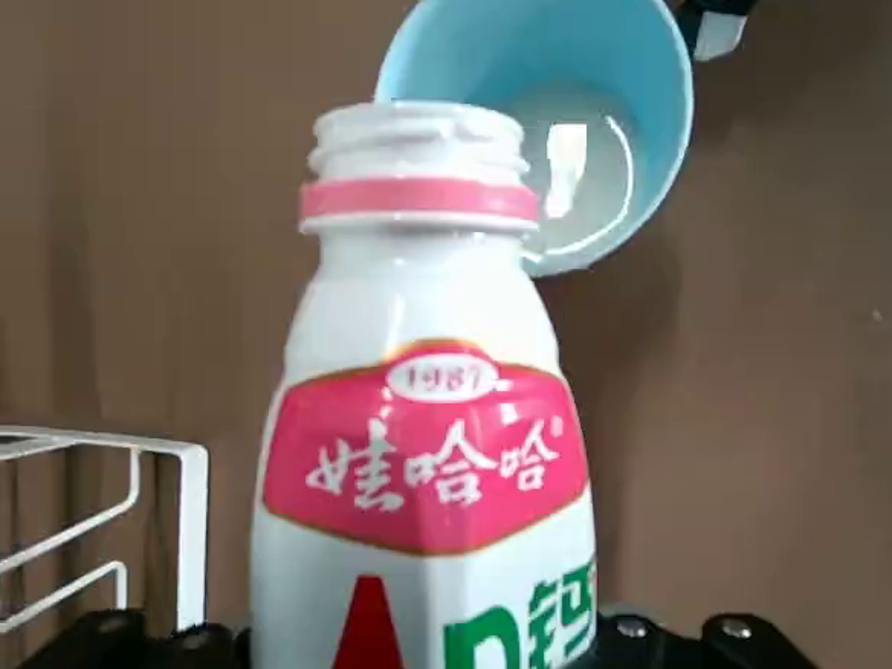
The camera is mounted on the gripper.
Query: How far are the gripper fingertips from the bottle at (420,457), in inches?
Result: 3.3 in
